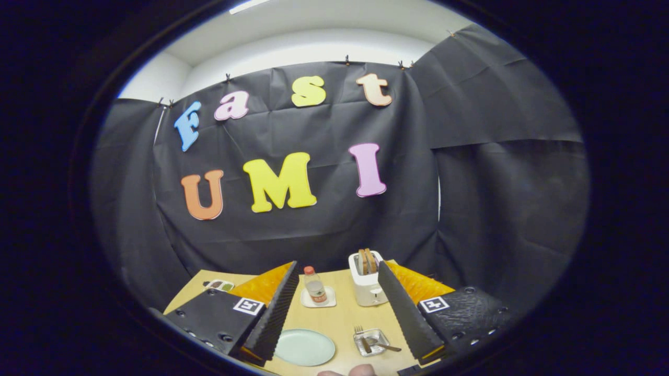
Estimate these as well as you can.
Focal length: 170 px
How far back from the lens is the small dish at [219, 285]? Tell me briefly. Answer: Its depth is about 516 mm.
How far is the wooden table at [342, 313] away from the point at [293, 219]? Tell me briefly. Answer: Close to 545 mm.
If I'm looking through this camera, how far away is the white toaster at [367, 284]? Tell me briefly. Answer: Maybe 412 mm.
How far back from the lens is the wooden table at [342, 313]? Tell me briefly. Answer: Maybe 432 mm.
